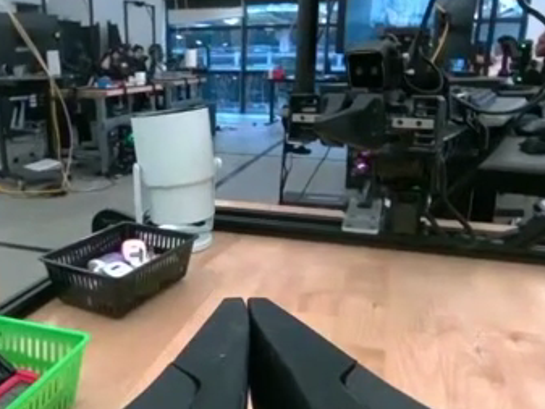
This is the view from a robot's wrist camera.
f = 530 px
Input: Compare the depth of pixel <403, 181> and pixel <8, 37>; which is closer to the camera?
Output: pixel <403, 181>
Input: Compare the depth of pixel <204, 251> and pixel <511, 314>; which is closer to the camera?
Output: pixel <511, 314>
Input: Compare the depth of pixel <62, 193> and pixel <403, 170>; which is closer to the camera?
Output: pixel <403, 170>
